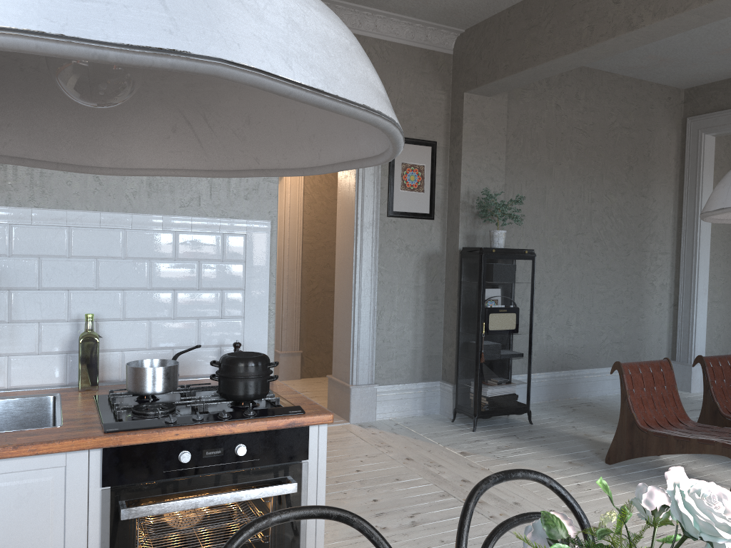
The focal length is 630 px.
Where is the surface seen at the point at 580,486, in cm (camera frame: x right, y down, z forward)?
(115, 131, 389)

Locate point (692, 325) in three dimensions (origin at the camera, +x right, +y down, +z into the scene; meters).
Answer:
(3.22, 0.56, 6.79)

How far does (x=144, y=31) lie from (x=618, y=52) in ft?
14.7

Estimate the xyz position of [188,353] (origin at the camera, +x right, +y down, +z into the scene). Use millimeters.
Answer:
(-837, 325, 2585)

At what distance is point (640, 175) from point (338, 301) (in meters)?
3.57

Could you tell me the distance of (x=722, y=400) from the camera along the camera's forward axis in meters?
4.57

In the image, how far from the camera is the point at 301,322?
22.5 ft

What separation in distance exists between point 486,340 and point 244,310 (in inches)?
108

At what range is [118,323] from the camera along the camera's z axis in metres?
2.46

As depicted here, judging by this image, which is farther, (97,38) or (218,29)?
(218,29)

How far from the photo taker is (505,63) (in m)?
4.86

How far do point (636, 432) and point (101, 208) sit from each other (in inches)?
135

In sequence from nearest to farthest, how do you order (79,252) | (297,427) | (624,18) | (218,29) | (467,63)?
(218,29), (297,427), (79,252), (624,18), (467,63)

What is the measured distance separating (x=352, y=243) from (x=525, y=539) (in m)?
4.37

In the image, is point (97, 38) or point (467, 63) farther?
point (467, 63)

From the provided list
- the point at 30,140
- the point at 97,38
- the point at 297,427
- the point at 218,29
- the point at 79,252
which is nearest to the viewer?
the point at 97,38

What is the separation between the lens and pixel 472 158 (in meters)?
5.41

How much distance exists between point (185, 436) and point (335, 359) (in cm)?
357

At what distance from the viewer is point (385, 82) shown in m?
5.21

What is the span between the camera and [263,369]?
2103 millimetres

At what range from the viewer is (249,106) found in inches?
20.7

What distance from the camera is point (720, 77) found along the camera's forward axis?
647 centimetres

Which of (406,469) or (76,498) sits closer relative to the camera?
(76,498)
